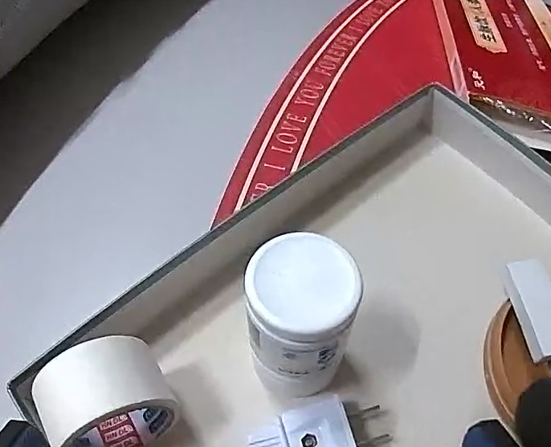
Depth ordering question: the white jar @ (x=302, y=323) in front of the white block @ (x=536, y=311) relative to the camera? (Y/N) Y
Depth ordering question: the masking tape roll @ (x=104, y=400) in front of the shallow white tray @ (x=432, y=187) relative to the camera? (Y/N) Y
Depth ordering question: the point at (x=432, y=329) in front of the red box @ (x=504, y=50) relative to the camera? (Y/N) Y
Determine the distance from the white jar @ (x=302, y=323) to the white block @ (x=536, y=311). 123 mm
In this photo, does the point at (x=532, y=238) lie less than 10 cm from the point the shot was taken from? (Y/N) N
